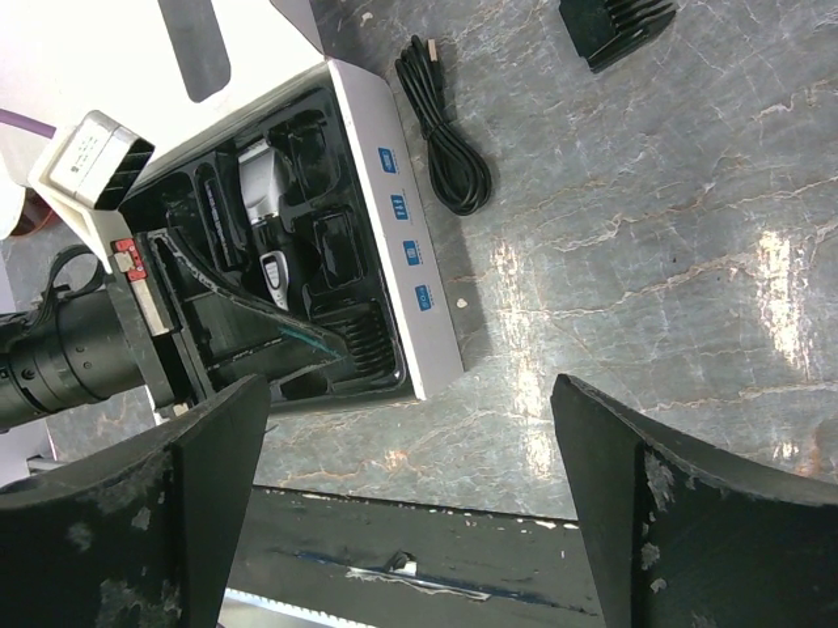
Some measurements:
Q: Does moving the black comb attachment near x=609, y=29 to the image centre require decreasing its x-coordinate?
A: yes
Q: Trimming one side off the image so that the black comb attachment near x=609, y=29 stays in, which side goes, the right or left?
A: left
